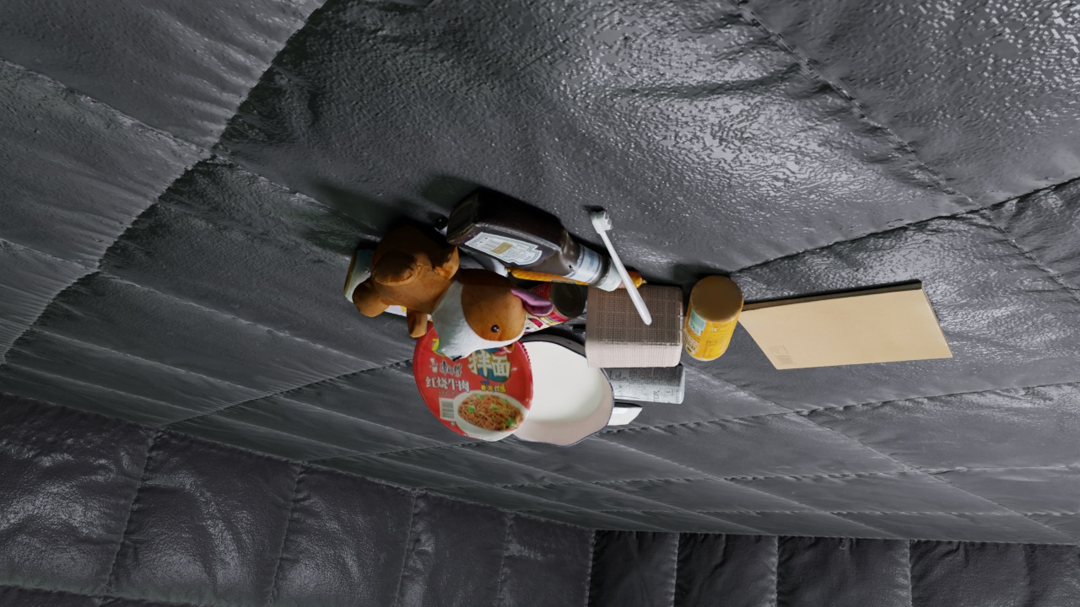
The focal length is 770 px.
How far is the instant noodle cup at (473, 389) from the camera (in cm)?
109.7
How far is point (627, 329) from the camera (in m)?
0.884
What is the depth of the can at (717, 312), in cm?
91.5
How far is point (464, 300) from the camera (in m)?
0.792
